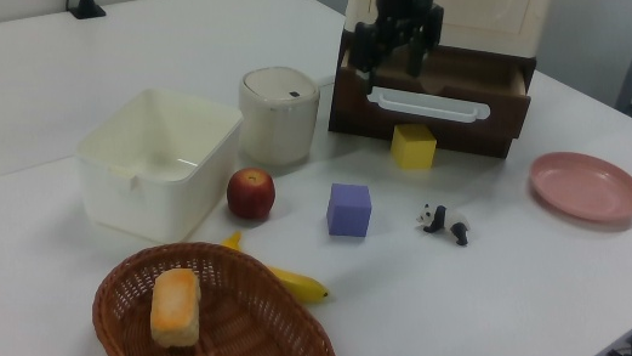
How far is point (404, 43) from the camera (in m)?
0.99
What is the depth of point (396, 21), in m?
0.96
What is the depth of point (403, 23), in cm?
96.9
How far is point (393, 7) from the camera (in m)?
0.94
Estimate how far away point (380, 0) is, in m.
0.95
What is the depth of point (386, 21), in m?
0.95
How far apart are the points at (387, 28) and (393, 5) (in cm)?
3.4
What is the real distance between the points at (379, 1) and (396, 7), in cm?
2.8
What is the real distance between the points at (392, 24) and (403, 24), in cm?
2.1
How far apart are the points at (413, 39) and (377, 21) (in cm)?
6.7
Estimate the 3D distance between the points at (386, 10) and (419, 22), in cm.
6.7
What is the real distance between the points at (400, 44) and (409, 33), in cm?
1.8
